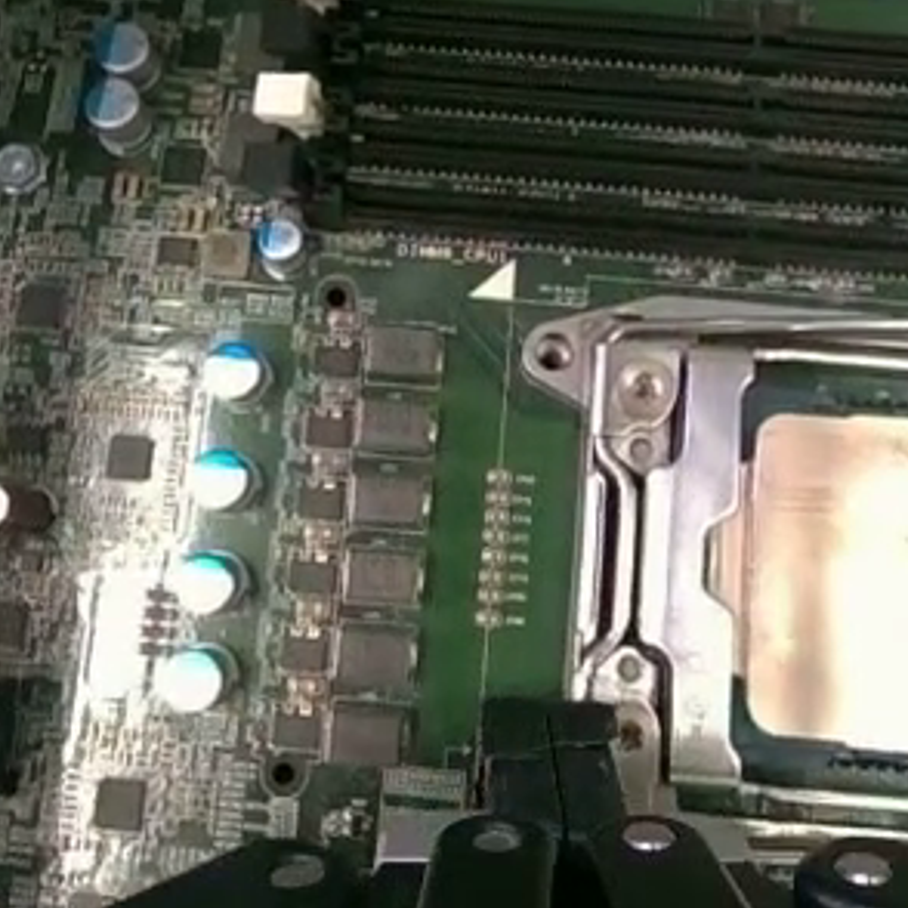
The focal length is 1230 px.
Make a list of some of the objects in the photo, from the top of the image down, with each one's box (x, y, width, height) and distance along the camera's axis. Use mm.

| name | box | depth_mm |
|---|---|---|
| blue capacitor | [90, 15, 71, 75] | 179 |
| blue capacitor | [83, 77, 71, 81] | 177 |
| blue capacitor | [253, 213, 56, 68] | 172 |
| blue capacitor | [201, 340, 68, 65] | 168 |
| blue capacitor | [188, 448, 71, 65] | 164 |
| blue capacitor | [167, 550, 83, 68] | 161 |

